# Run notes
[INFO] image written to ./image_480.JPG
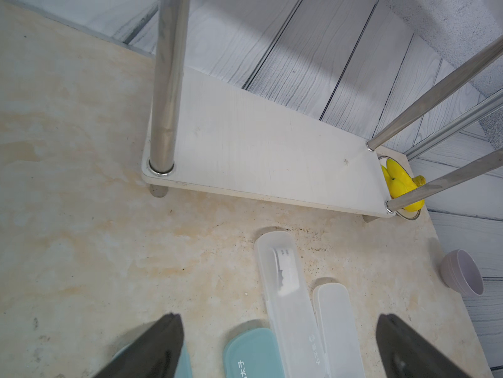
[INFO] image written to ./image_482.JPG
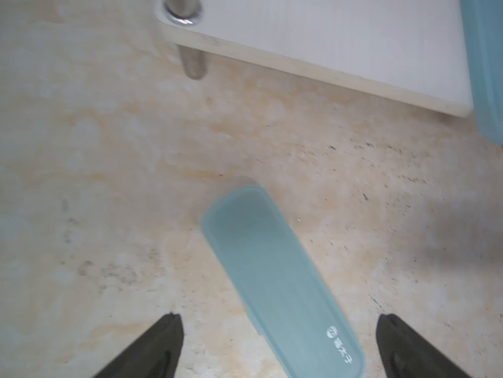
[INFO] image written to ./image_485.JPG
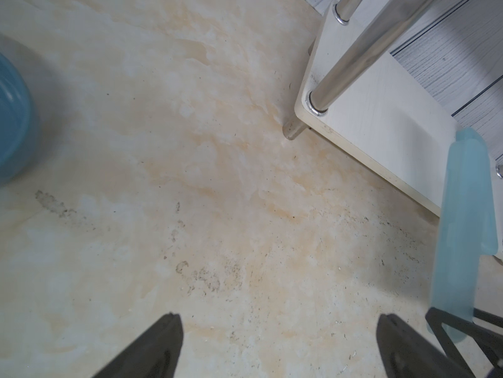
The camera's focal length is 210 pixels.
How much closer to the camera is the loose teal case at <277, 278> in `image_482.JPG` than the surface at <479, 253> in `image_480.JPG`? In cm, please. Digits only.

32.8

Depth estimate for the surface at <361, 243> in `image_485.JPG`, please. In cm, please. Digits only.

29.9

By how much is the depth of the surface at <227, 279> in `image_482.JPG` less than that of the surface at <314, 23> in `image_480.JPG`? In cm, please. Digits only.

20.0

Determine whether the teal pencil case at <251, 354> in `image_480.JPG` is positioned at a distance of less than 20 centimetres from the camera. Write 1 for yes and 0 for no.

0

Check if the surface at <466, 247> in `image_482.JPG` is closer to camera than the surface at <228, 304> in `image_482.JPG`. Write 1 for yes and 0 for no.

0

